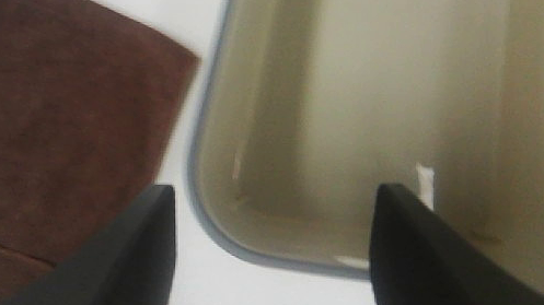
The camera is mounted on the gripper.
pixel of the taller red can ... Taller red can not visible
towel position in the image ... [23, 113]
